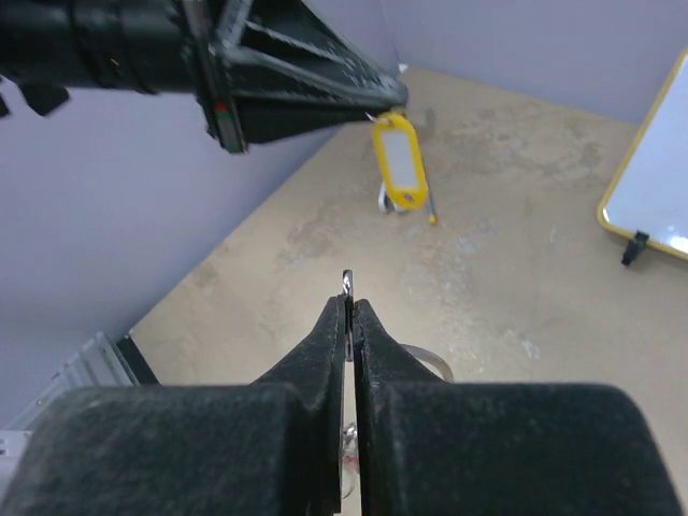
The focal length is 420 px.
(1) How much depth separates the surface at x=220, y=97 from the surface at x=459, y=16? Answer in inches.
Solution: approx. 18.5 in
(2) Estimate the distance between the camera and the surface at x=166, y=383. Answer in inches.
Solution: approx. 23.6 in
(3) If I drew a straight line from the surface at x=448, y=258 to the surface at x=166, y=383, how long would it be? Answer in inches.
Solution: approx. 17.0 in
